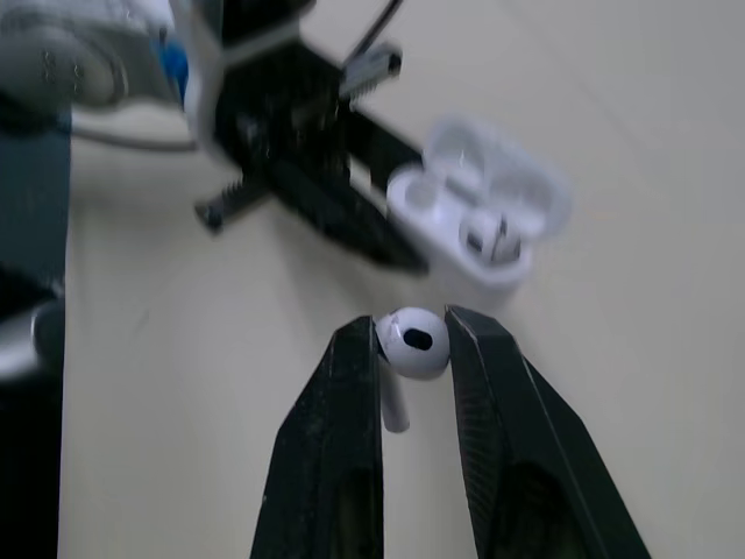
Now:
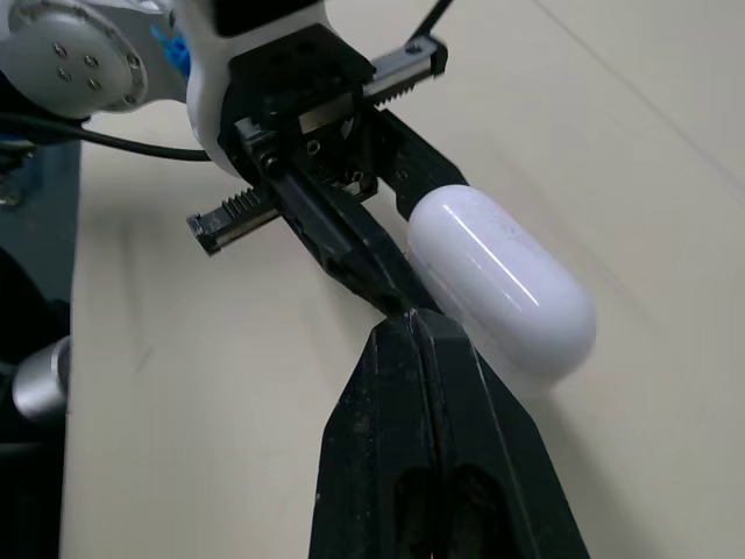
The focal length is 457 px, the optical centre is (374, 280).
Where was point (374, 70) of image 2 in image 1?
moved
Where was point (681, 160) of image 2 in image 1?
[651, 157]
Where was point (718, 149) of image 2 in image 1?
[684, 150]
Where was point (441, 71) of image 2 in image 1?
moved
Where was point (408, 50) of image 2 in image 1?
moved
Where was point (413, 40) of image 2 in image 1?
moved
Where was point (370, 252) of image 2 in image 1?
moved
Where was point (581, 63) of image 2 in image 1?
[568, 58]
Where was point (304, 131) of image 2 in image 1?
moved
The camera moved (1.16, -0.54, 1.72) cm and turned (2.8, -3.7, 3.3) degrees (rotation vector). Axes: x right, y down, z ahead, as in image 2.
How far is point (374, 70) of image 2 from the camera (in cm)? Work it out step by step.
Same point in image 1: it moved, so can't triangulate
Estimated depth ≈ 14.6 cm
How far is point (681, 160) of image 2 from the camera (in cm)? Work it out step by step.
Same point in image 1: (651, 157)
Lens distortion: small
Corrected for the turn = (651, 157) rotated by (-2.8, 3.7, -3.3) degrees = (682, 159)
Shift in x = 682 − 681 = 1 px, too small to triangulate
Estimated depth ≈ 27.6 cm
